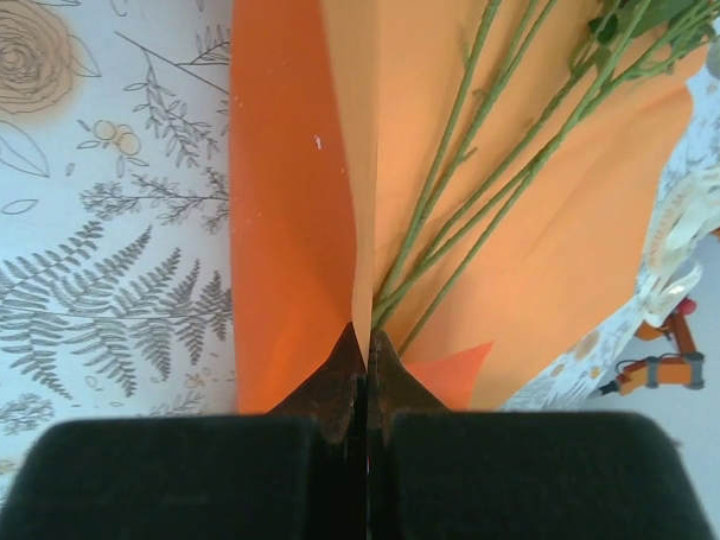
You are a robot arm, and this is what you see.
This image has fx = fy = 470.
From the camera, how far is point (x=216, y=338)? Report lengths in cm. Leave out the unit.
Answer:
27.3
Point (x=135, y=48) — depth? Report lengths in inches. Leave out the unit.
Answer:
7.4
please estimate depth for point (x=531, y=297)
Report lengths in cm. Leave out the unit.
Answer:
44.5
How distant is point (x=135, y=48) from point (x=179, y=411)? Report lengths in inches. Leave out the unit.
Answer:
7.9
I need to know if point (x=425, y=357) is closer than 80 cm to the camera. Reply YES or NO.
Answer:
YES
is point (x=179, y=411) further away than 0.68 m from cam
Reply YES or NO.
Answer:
NO
